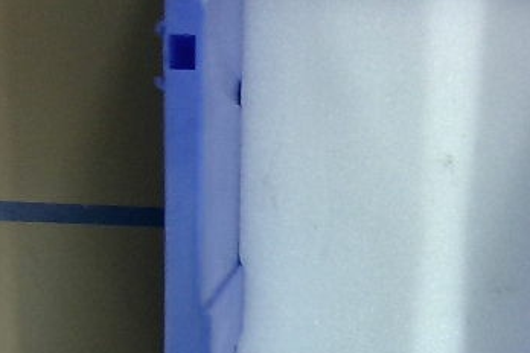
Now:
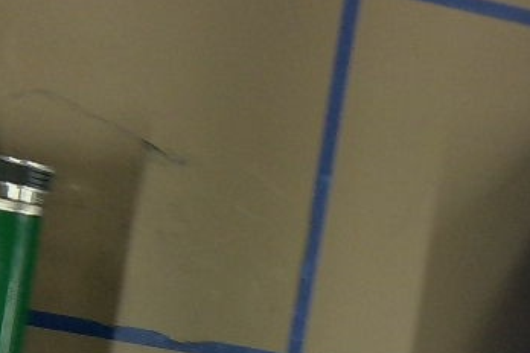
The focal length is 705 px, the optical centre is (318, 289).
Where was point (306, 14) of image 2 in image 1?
out of view
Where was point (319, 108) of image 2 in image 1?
out of view
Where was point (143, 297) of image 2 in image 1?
out of view
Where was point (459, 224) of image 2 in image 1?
out of view
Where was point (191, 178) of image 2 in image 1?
out of view
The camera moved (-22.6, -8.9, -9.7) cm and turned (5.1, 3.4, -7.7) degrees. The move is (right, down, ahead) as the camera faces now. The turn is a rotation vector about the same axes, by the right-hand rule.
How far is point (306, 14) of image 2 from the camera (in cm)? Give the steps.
Same point in image 1: out of view, so can't triangulate
Estimated depth: about 42.1 cm
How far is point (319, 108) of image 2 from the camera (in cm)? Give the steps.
Same point in image 1: out of view, so can't triangulate
Estimated depth: about 42.7 cm
